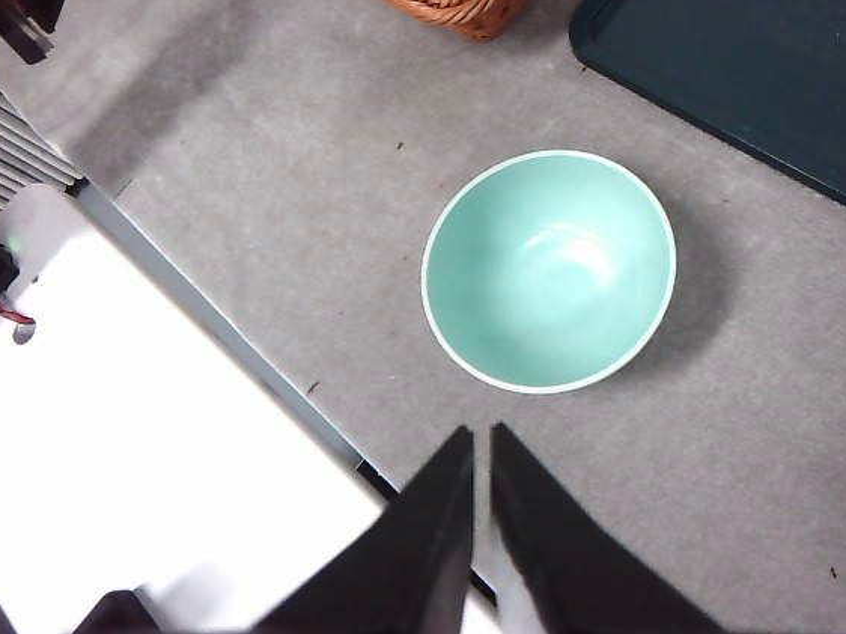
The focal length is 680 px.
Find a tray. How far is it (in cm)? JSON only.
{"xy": [797, 44], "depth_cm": 36.9}
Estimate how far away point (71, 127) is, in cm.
51.8
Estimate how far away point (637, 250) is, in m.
0.335
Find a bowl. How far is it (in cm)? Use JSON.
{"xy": [550, 271], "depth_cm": 37.2}
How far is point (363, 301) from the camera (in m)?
0.399
